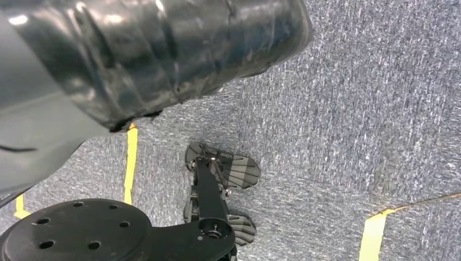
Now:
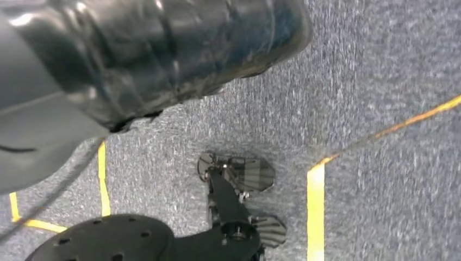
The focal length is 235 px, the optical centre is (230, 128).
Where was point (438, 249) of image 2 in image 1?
out of view
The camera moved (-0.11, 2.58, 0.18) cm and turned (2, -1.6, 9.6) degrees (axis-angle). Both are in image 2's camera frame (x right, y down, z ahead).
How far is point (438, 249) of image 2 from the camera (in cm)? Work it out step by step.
In image 1: out of view, so can't triangulate
Depth ≈ 19.9 cm
